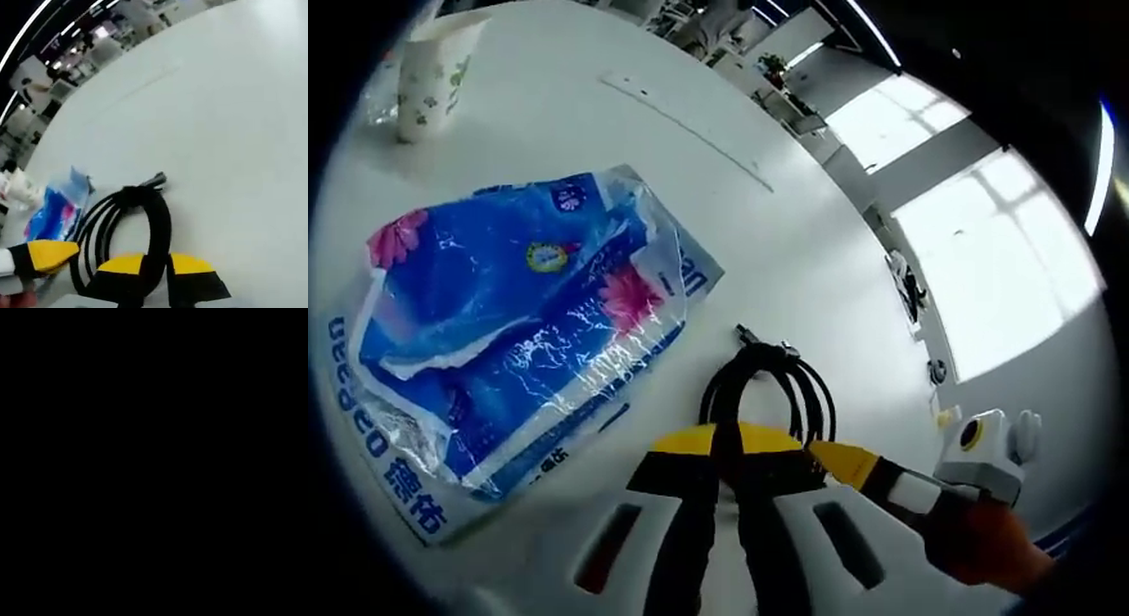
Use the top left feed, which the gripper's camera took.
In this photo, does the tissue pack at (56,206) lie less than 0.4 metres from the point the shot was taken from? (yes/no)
yes
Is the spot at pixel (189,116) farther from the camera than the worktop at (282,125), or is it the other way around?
spot at pixel (189,116)
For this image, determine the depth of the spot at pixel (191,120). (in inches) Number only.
8.4
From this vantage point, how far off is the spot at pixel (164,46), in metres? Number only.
0.516
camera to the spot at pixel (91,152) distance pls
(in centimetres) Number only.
32.0
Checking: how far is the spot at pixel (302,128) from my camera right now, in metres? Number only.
0.123
